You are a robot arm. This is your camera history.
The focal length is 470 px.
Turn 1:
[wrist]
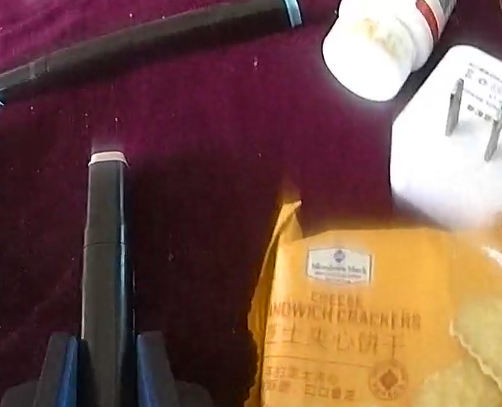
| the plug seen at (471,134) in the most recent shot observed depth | 11 cm |
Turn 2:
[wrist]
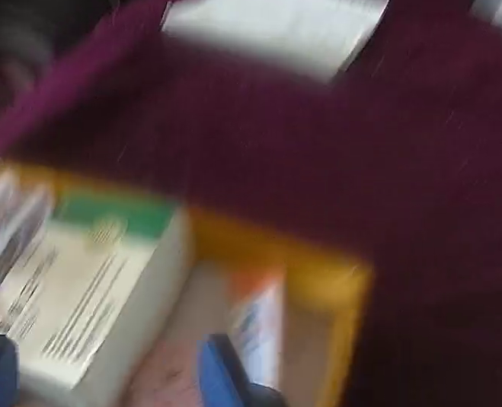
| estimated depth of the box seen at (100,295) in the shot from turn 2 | 19 cm |
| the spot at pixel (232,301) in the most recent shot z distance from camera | 23 cm |
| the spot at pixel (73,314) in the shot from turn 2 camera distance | 18 cm |
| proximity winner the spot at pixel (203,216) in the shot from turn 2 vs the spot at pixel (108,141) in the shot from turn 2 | The spot at pixel (203,216) in the shot from turn 2 |
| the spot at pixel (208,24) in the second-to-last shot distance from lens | 18 cm |
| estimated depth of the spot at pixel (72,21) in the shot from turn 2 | 111 cm |
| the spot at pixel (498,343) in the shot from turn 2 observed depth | 24 cm |
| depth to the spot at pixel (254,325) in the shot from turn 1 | 12 cm |
